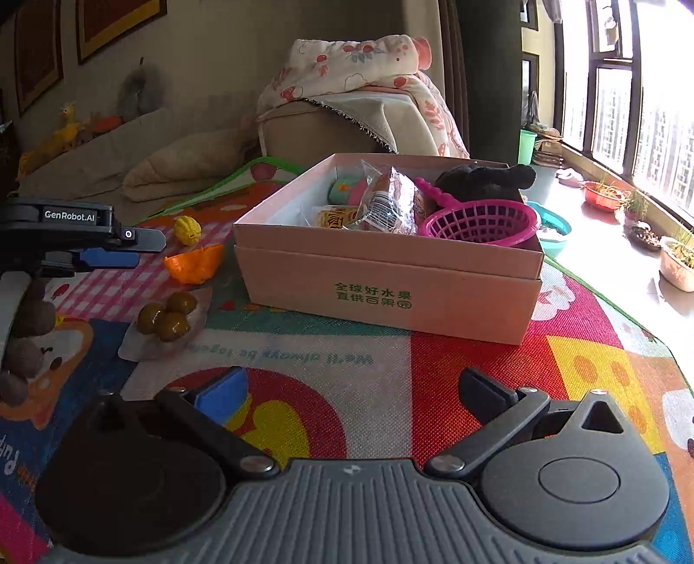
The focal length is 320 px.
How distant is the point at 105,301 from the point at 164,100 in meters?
1.395

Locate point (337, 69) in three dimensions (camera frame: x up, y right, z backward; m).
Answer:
(0.378, -0.025, -0.458)

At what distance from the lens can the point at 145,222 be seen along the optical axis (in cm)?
42.9

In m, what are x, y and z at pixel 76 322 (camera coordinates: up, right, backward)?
(-0.032, -0.284, -0.242)

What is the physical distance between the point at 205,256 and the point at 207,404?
219 millimetres

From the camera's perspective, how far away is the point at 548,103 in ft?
8.719

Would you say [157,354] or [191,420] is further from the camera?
[157,354]

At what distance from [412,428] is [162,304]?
0.771 ft

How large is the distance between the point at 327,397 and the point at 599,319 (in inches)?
9.10

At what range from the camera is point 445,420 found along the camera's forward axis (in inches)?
6.10

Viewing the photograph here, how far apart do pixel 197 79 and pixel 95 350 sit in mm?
1406

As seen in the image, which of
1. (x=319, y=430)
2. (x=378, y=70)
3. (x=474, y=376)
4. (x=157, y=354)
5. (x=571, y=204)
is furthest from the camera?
(x=571, y=204)

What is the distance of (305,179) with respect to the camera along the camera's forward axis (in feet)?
0.969

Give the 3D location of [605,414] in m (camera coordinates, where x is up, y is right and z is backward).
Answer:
(-0.036, 0.074, -0.067)

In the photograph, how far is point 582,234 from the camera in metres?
1.428

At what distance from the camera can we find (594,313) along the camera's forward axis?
0.222 meters

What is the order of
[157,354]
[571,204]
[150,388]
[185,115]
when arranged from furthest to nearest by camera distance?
[571,204]
[185,115]
[157,354]
[150,388]

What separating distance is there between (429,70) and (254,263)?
0.723m

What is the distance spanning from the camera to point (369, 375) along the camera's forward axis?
7.27 inches

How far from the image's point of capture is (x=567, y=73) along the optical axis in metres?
2.237

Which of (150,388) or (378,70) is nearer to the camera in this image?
(150,388)

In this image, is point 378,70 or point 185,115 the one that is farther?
point 185,115

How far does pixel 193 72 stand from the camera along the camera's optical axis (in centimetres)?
107.0
